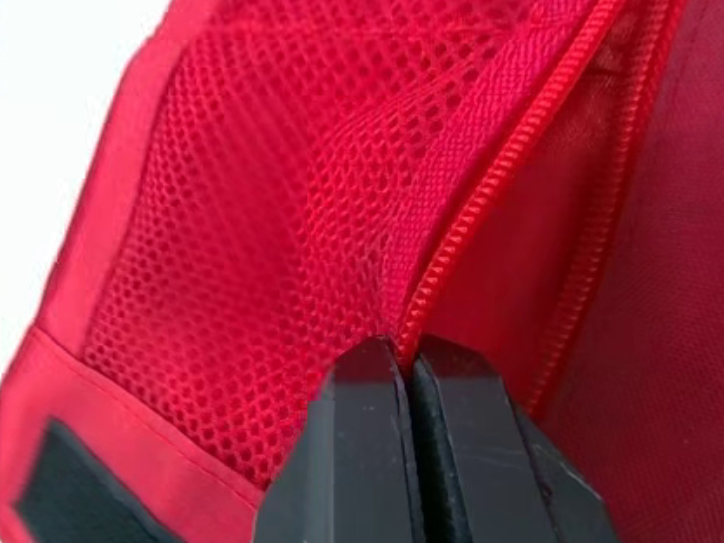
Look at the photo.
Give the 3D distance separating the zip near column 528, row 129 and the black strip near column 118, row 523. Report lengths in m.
0.107 m
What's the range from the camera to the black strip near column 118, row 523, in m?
0.132 m
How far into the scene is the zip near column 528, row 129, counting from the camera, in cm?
9.1 cm
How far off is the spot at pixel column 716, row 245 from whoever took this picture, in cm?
10.6 cm
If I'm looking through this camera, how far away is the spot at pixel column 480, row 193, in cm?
8.9 cm
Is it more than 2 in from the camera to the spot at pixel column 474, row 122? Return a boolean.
true
